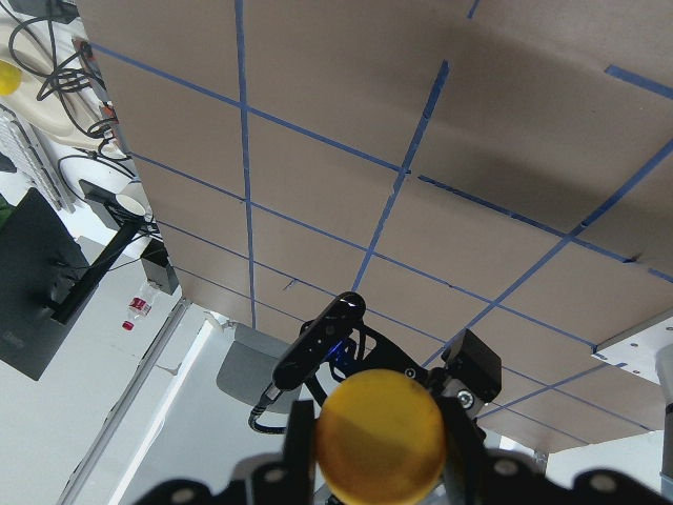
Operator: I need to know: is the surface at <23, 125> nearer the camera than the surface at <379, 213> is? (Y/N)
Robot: N
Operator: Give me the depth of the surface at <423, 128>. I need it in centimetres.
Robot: about 58.9 centimeters
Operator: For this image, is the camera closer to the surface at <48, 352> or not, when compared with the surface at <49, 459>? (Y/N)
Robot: Y
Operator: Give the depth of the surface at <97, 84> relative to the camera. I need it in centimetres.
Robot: about 83.1 centimeters
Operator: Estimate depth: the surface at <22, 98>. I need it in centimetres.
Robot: about 96.0 centimeters
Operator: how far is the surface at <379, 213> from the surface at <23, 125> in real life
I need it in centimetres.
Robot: about 90.7 centimeters
